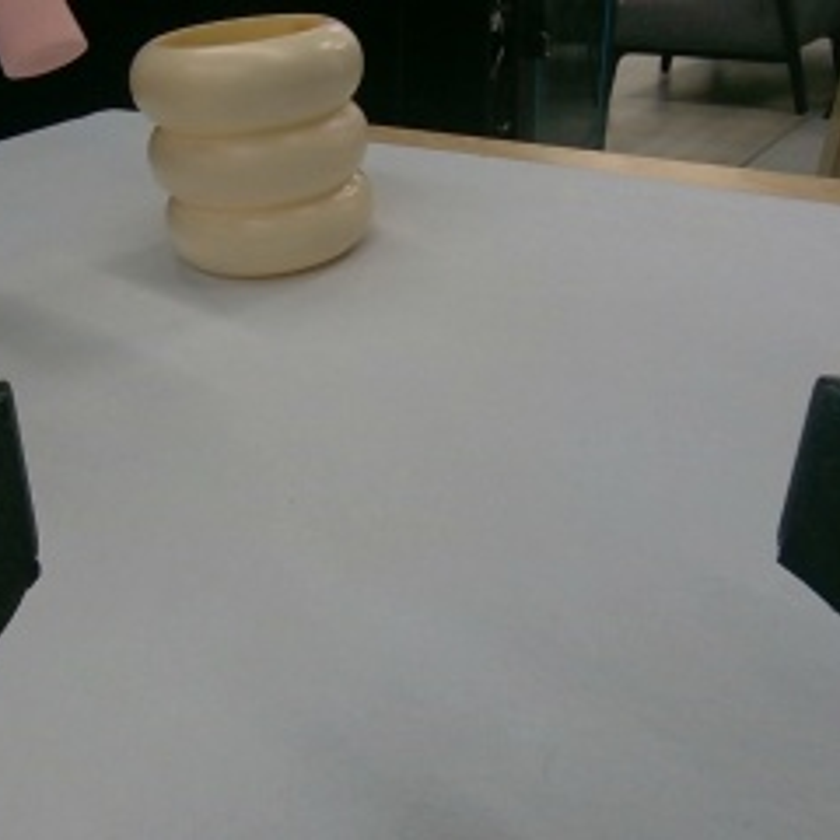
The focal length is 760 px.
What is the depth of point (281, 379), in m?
0.279
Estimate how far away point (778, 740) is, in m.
0.148
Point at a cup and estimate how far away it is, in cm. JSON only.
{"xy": [260, 148], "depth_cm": 31.9}
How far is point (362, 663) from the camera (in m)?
0.174
